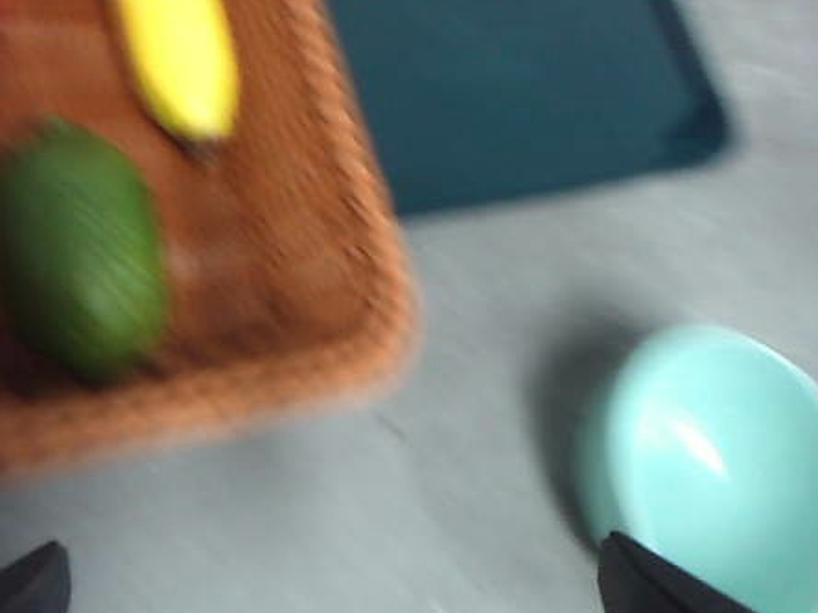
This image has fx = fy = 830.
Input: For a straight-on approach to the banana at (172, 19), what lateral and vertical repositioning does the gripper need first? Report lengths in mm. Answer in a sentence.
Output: Centering the claw on the banana at (172, 19) means moving it 62 mm to the left and 80 mm up.
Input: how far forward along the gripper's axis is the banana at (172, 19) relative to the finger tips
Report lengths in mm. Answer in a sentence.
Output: The banana at (172, 19) lies ahead of the gripper tips, along the gripper axis, by 230 mm.
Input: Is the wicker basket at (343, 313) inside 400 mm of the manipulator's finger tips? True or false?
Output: true
